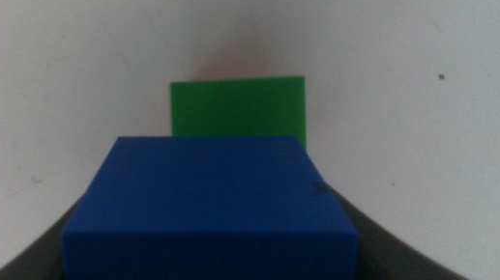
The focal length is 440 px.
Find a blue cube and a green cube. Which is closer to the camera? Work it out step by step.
Blue cube: at (212, 206), depth ≈ 10.7 cm
Green cube: at (239, 106), depth ≈ 16.7 cm
Compare the depths: 10.7 < 16.7
Closer to the camera: blue cube
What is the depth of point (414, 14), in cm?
25.5
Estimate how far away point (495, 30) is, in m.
0.25
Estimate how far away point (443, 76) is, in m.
0.26
